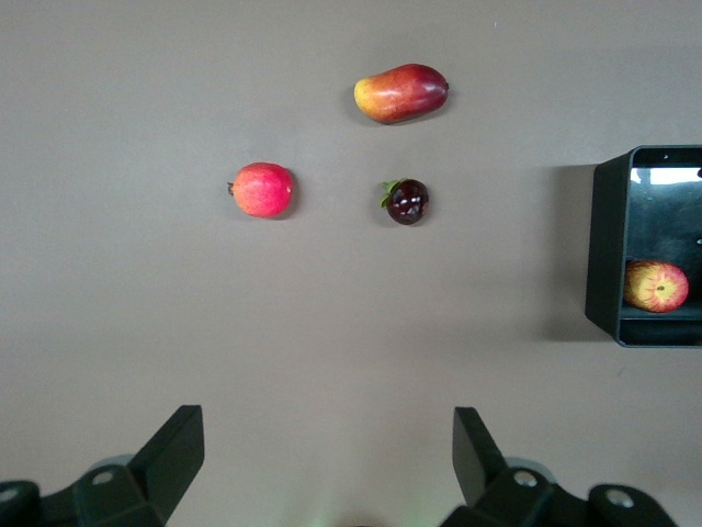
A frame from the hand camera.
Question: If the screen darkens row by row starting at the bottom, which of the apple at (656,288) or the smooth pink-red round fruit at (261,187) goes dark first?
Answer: the apple

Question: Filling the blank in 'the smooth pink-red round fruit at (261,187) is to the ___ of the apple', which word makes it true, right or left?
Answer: left

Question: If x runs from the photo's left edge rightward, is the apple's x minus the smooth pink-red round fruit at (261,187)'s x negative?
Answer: no

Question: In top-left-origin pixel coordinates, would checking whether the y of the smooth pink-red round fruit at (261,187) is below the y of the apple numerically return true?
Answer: yes

